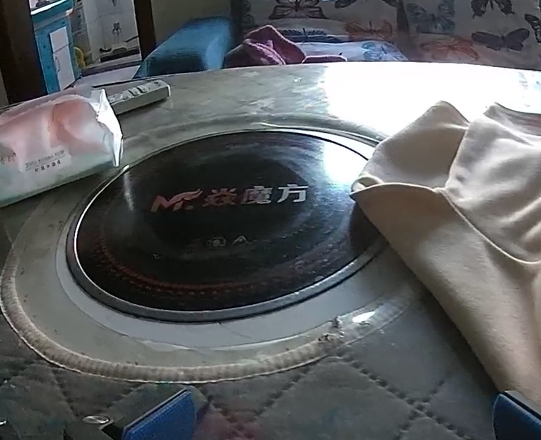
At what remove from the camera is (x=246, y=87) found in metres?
0.542

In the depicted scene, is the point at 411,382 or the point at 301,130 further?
the point at 301,130

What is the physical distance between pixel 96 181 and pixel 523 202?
1.084 ft

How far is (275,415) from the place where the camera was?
0.181 m

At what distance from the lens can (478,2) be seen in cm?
162.2

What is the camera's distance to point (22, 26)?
204.5 centimetres

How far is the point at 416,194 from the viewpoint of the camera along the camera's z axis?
260mm

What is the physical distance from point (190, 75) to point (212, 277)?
433 millimetres

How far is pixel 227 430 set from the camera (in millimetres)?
176

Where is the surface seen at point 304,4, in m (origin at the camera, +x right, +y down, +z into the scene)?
(0.105, -0.856, 1.692)

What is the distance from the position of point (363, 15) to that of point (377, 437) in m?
1.800

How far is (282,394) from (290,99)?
1.185ft

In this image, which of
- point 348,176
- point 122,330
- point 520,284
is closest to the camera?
point 520,284

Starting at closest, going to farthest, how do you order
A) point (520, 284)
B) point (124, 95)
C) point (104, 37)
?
point (520, 284)
point (124, 95)
point (104, 37)

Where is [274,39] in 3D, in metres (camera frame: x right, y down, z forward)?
(-0.003, -0.636, 1.549)

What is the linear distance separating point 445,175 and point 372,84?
0.768 feet

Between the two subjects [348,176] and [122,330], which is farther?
[348,176]

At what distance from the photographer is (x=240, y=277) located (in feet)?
0.856

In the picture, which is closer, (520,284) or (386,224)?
(520,284)

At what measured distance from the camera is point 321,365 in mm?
200

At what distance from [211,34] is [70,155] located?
128.1cm

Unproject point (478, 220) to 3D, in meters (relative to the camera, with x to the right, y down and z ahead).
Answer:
(0.117, -0.002, 0.245)

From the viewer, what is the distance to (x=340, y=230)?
28.9 centimetres
